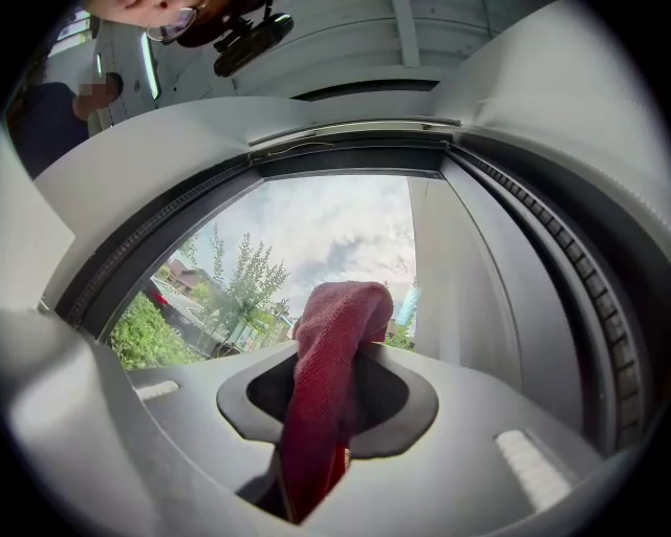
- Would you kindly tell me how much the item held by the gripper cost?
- Sorry, the photo can't show that.
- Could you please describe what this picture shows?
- This is a wide-angle view from a gripper camera, with fabric held in the middle, pale panels around it, and trees and a cloudy sky visible outside.
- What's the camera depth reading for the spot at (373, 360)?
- From the lens, the spot at (373, 360) is about 66 mm away.
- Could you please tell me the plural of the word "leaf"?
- Leaves.
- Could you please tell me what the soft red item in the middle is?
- A red cloth.
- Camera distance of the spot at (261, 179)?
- From the viewpoint of this photo, the spot at (261, 179) is 572 mm away.
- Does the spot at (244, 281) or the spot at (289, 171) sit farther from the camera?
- Measured from the camera, the farther of the spot at (244, 281) and the spot at (289, 171) is the spot at (244, 281).
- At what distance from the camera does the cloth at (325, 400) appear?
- The depth of the cloth at (325, 400) is 60 mm.
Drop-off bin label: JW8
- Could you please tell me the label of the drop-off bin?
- The drop-off bin label is JW8.
